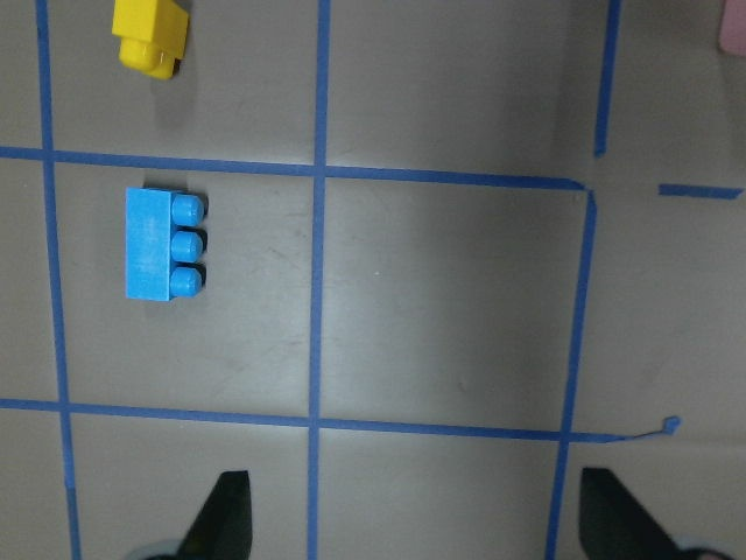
| Wrist-cam up/down from the gripper axis toward the yellow block | Up |
| gripper advance to level with the yellow block | 27 cm |
| left or right from the gripper to the yellow block | Left |
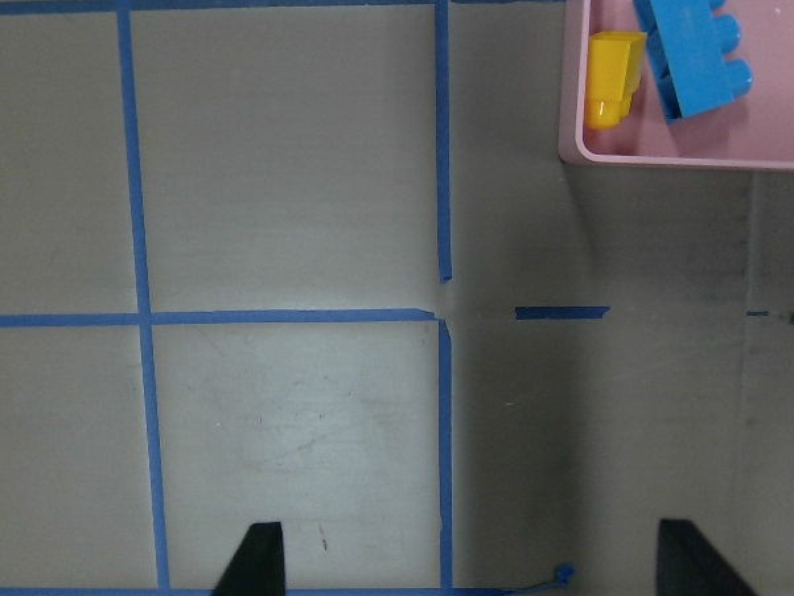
| Wrist-cam up/down from the gripper axis toward the yellow block | Up |
| gripper advance to level with the yellow block | 25 cm |
| left or right from the gripper to the yellow block | Right |
